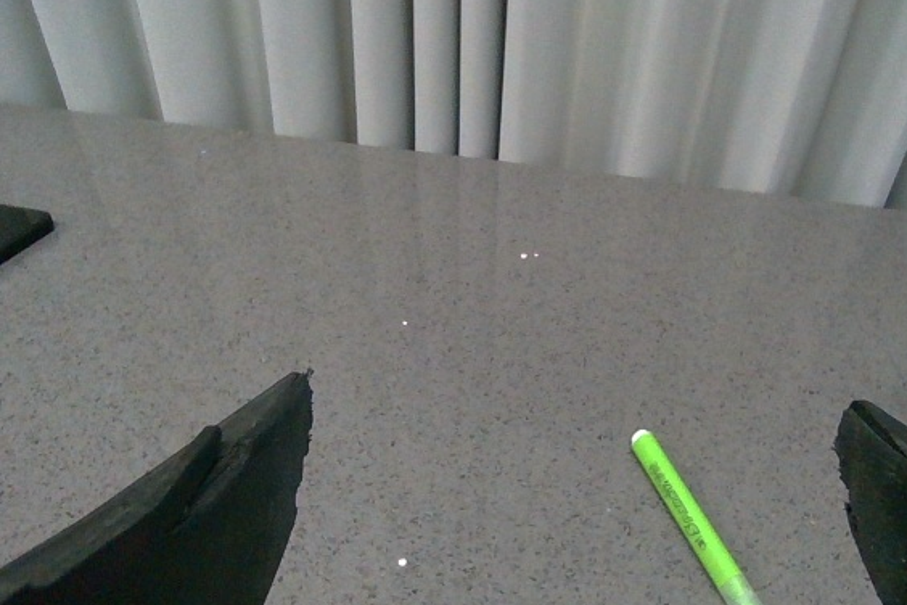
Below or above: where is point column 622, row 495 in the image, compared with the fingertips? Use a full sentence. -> In the image, point column 622, row 495 is below the fingertips.
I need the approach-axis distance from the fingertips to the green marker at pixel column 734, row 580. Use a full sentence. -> Along where the gripper points, the separation between its tips and the green marker at pixel column 734, row 580 is 4.5in.
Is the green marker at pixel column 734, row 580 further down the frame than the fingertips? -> Yes.
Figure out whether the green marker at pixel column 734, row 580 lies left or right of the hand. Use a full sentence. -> To center on the green marker at pixel column 734, row 580, the arm must translate right.
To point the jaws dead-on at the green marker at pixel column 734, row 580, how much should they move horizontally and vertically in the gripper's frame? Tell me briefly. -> The gripper should go 3.9in right and 8.6in down.
